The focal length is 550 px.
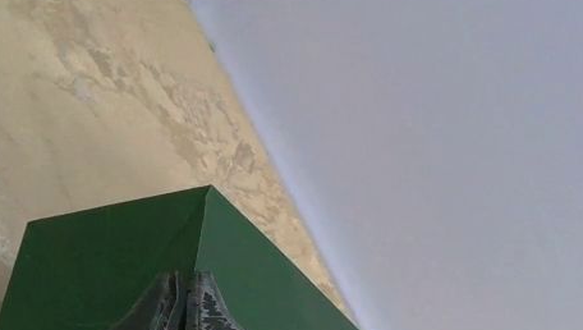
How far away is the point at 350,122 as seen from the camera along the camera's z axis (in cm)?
42.1

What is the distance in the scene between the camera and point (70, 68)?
0.30 m

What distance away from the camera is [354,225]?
1.491 feet

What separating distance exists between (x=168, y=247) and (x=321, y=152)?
0.943ft

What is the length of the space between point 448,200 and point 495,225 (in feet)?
0.12

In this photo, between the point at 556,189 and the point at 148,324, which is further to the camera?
the point at 556,189

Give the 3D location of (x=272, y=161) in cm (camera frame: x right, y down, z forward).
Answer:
(-1.7, -0.2, 45.0)

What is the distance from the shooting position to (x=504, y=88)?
367mm

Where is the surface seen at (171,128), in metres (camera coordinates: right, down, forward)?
(-0.078, -0.023, 0.351)

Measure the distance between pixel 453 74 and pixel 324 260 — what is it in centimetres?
18.0

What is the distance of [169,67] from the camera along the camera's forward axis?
0.37 meters

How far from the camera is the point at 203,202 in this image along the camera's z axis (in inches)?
6.57

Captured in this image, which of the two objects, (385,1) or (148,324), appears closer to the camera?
(148,324)

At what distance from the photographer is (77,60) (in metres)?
0.30

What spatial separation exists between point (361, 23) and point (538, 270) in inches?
8.27

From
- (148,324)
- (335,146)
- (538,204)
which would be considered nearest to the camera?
(148,324)

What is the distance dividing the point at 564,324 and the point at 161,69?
0.33 m

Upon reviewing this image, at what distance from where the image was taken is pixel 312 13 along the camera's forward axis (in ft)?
1.32

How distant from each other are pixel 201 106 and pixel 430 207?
0.18m

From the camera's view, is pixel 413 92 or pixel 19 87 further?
pixel 413 92

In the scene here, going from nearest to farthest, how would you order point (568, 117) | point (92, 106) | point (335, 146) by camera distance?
point (92, 106) < point (568, 117) < point (335, 146)

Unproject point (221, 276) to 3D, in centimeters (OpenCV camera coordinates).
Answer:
(-2.1, 3.3, 16.2)

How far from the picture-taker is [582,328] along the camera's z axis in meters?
0.41
